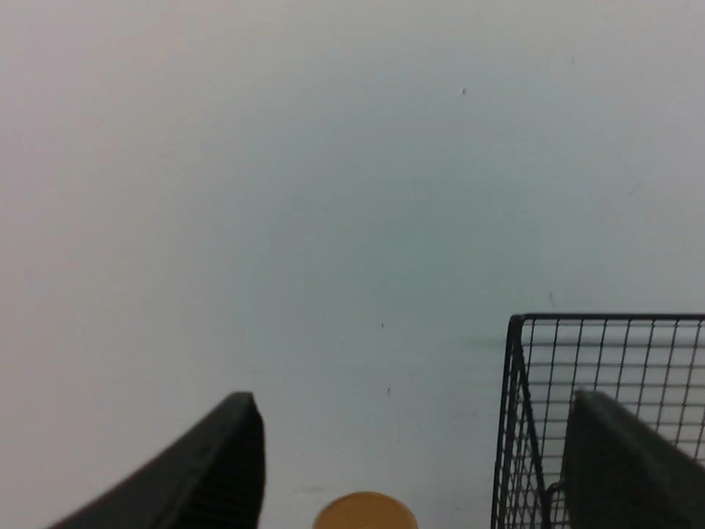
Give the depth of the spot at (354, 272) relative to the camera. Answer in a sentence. It's roughly 0.39 metres from the lens.
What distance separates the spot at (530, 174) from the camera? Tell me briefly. Approximately 0.37 metres.
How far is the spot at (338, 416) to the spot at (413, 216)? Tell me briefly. About 0.14 metres.
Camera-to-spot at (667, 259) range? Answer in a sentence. That's 0.39 metres.
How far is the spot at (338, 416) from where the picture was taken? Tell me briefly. Looks like 0.42 metres.
